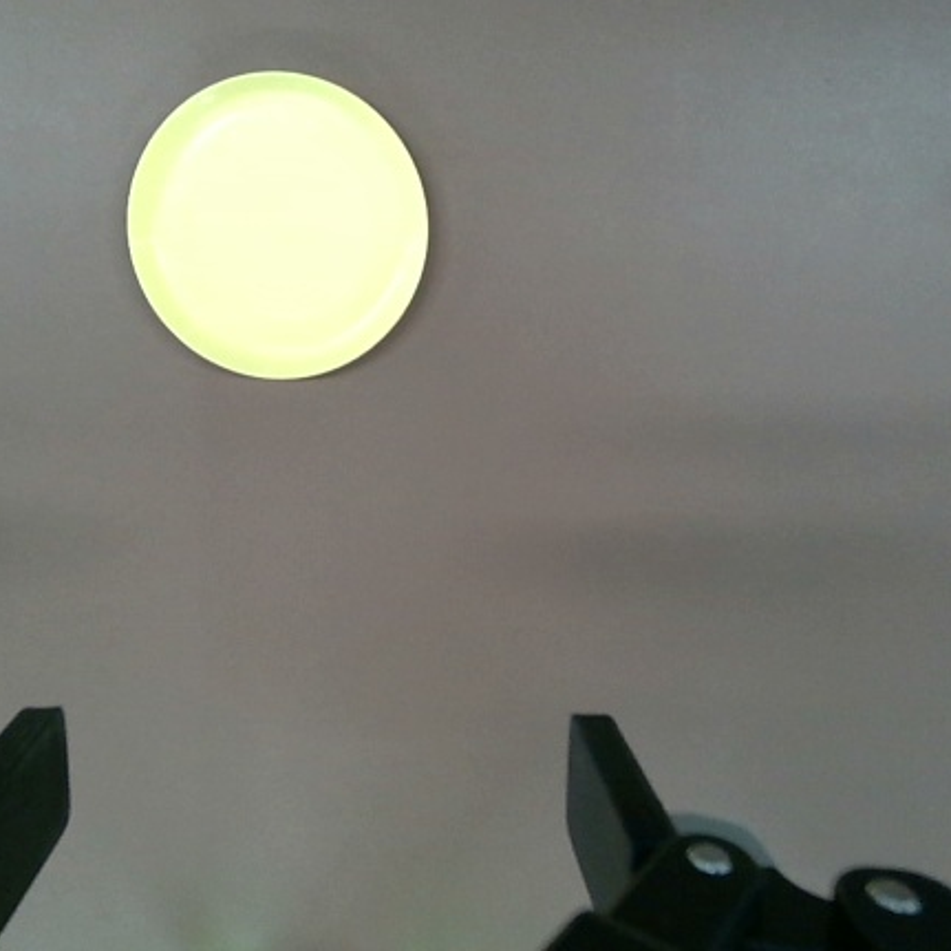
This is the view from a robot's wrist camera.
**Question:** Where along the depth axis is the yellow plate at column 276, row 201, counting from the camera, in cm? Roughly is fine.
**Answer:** 54

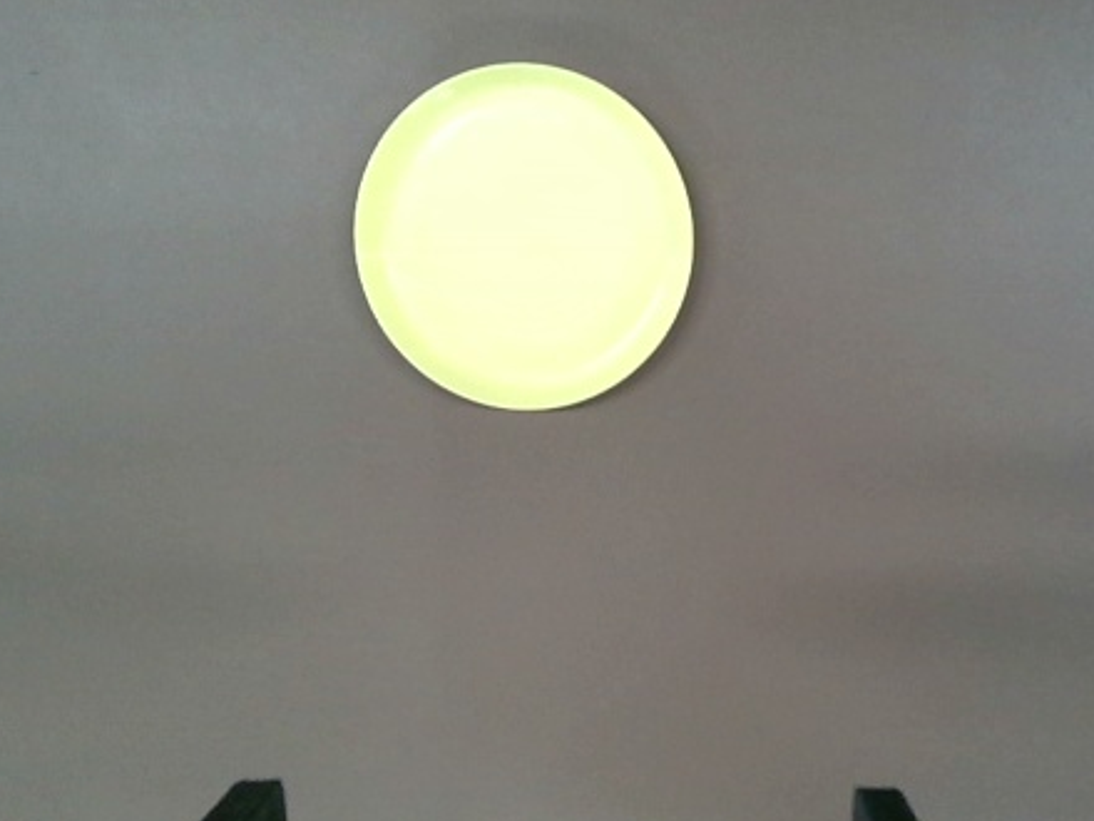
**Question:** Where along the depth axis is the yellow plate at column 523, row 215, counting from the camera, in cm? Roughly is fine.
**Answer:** 54

